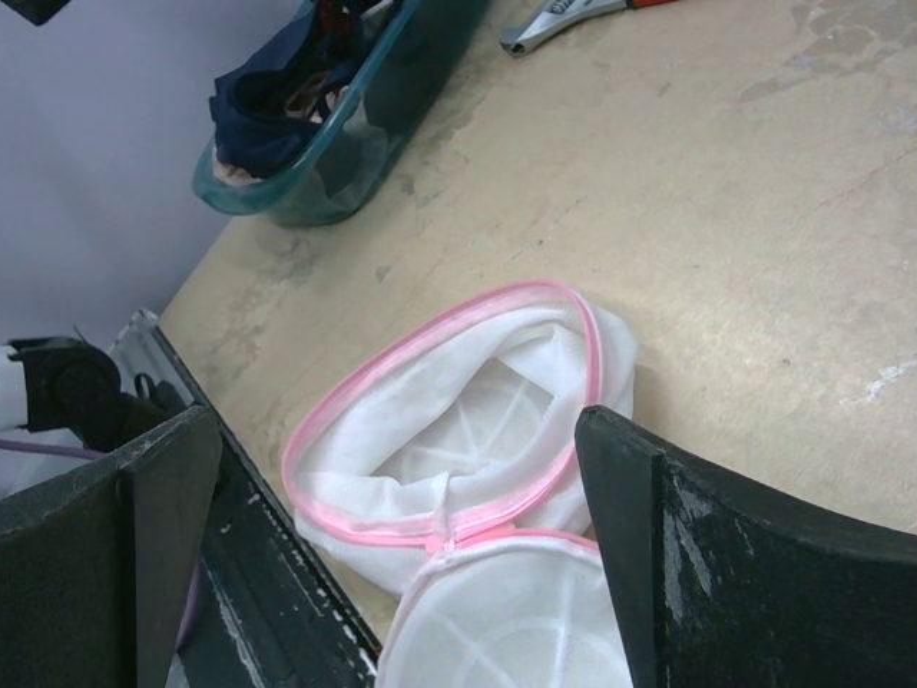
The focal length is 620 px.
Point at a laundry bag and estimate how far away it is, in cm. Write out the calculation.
Position in the image: (429, 457)
Endpoints: (289, 497), (632, 378)
Span in pixels = √((632 - 289)² + (497 - 378)²) = 363 px
Physical span ≈ 19.2 cm
Depth = focal length × physical span / span in pixels = 620 × 19.2 / 363 = 32.8 cm
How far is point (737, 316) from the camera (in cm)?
29.1
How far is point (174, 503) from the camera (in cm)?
11.9
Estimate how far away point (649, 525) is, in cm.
10.6
